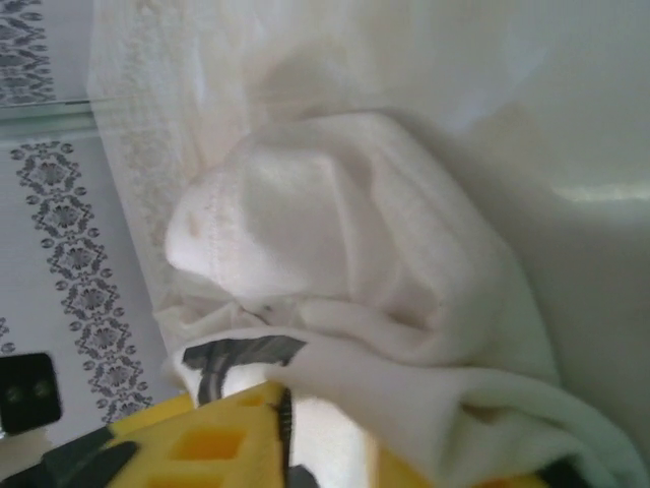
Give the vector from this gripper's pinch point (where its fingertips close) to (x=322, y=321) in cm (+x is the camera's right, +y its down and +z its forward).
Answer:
(-0.1, -1.9, -0.3)

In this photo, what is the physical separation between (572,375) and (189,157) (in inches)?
7.44

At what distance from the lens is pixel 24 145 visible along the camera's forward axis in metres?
0.512

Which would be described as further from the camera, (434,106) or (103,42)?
(103,42)

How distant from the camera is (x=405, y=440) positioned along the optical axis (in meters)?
0.063

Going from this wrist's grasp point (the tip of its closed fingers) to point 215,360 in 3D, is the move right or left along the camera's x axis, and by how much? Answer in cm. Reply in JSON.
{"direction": "left", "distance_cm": 3.2}

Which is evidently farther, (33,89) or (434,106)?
(33,89)

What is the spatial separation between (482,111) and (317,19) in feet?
0.162

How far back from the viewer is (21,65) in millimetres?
385

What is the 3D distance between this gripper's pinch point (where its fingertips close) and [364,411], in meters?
0.027

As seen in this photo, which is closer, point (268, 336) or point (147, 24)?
point (268, 336)

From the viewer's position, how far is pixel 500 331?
6.6cm

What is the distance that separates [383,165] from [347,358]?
3.8 cm

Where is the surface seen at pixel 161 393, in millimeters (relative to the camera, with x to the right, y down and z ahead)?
(-251, 223, 610)

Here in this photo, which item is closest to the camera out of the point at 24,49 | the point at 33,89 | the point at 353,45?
the point at 353,45

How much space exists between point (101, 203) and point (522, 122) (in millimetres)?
609

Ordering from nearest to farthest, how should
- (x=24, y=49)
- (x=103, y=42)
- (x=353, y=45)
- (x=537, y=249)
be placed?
(x=537, y=249) < (x=353, y=45) < (x=103, y=42) < (x=24, y=49)

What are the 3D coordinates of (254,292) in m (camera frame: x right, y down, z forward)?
(-0.019, 0.012, 0.109)

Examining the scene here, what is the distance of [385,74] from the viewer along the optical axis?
8.0 cm

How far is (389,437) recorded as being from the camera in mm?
66

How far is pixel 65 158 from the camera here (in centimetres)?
53.6

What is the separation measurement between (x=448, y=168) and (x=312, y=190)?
31 mm

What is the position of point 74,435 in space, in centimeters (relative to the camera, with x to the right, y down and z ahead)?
(-34.9, 26.1, 55.1)

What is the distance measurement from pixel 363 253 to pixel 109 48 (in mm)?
303

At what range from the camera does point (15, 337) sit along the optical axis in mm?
513

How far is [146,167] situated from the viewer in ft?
0.975

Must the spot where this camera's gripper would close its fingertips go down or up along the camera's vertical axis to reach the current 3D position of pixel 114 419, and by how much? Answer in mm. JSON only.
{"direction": "down", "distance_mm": 214}
